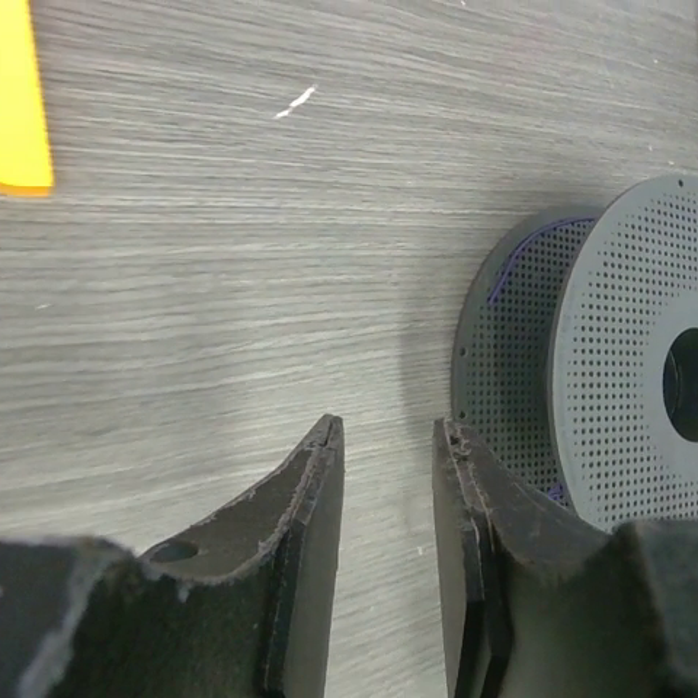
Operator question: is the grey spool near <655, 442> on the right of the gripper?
yes
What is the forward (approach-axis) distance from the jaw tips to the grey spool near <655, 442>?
Depth-wise, along the approach, the grey spool near <655, 442> lies in front of the fingers by 2.5 in.
